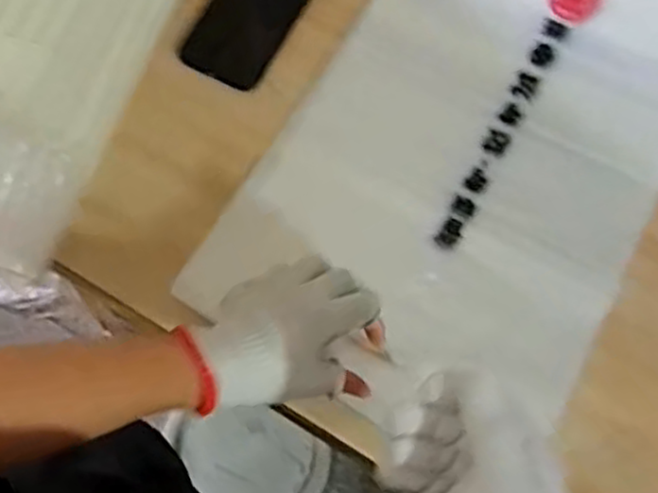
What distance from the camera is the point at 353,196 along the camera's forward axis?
0.628 meters

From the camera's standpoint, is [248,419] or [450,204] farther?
[248,419]

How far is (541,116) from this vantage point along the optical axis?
668 millimetres

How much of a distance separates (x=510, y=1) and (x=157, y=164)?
1.109ft

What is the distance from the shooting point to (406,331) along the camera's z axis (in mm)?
590

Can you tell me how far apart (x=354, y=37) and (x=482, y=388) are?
38.9 centimetres

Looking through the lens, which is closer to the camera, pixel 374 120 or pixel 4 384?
pixel 4 384

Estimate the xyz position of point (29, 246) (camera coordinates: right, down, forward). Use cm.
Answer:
(-21.3, 0.0, 51.6)

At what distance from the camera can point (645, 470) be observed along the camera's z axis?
0.592 metres

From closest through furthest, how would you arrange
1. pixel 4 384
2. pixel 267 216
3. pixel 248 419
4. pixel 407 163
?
pixel 4 384 < pixel 267 216 < pixel 407 163 < pixel 248 419

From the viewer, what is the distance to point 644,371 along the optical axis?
2.060 ft

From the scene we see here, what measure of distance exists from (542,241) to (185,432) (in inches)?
27.65

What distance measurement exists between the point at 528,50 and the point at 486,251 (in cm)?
18.9

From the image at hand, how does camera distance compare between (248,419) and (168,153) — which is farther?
(248,419)

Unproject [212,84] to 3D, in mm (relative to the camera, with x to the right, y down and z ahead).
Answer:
(-103, -142, 662)

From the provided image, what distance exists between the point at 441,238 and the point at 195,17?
29.5 cm

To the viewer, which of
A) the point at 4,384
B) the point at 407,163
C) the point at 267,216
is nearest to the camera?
the point at 4,384

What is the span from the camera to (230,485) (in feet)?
3.631

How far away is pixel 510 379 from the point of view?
1.852 feet

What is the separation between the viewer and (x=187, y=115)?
0.650 meters

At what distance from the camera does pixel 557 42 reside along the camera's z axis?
689 millimetres

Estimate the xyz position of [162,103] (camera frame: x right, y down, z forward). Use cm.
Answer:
(-14.5, -12.4, 64.9)

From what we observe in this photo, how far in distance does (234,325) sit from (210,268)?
86 millimetres
